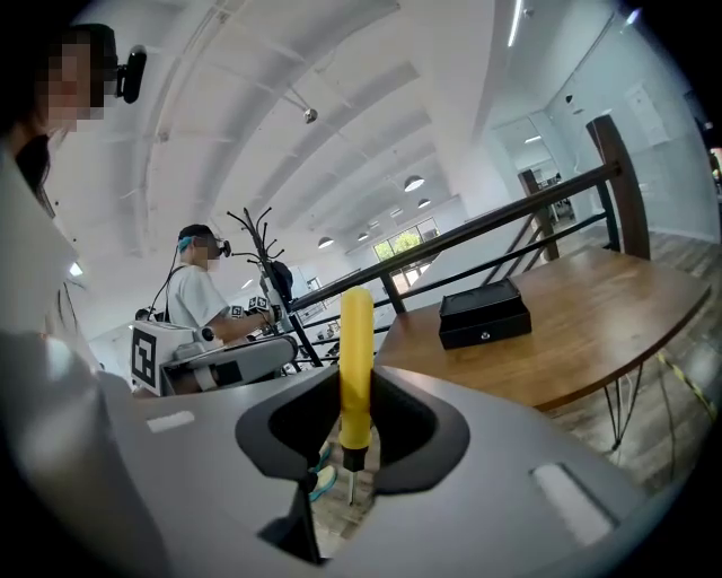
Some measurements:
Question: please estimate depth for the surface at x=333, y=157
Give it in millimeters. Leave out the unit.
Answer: 3286

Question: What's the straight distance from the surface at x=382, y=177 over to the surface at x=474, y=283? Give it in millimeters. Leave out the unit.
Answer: 4142

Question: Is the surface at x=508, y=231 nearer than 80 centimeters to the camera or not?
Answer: No

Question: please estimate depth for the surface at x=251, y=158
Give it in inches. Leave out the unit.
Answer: 92.6

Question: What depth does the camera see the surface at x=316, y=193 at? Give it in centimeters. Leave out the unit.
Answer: 427.8

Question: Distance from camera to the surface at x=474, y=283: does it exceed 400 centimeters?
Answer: No

